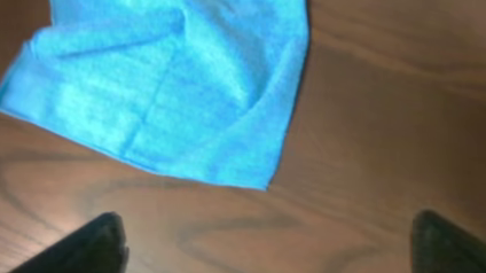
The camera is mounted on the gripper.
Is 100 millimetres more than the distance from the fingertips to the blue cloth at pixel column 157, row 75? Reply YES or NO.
NO
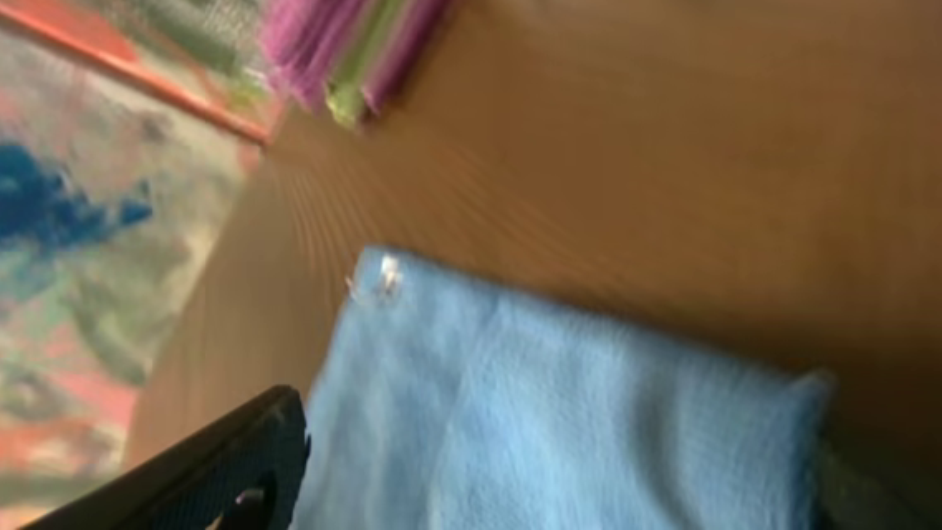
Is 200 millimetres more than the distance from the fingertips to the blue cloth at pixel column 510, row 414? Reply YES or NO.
YES
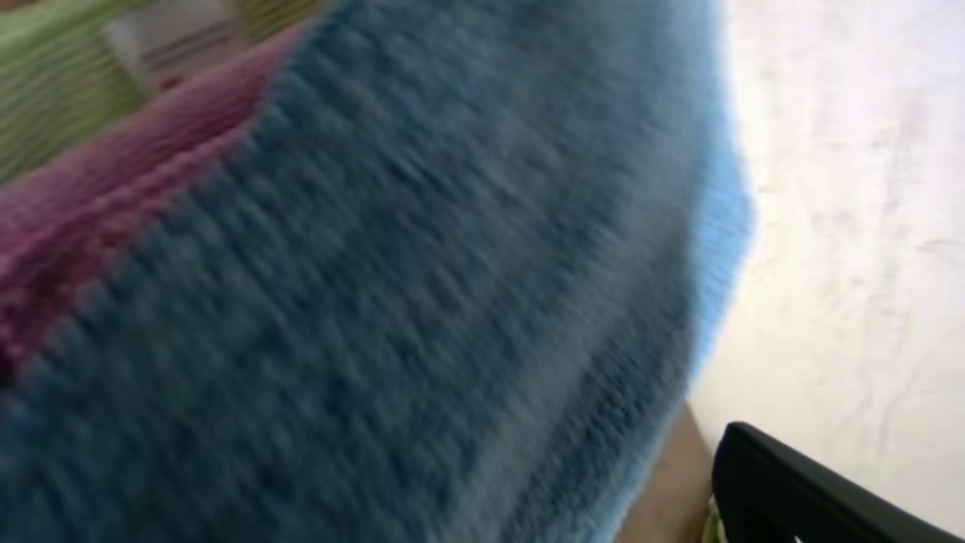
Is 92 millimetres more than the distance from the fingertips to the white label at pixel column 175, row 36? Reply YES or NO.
NO
